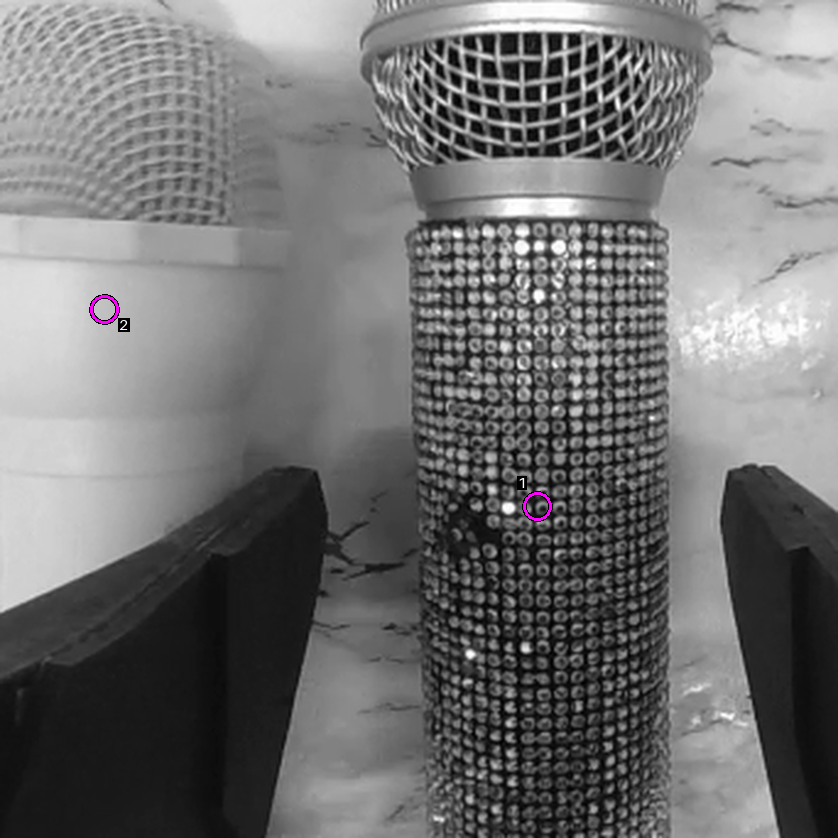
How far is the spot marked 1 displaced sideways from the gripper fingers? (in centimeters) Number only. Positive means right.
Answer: 0.3
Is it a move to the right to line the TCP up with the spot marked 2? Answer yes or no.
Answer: no
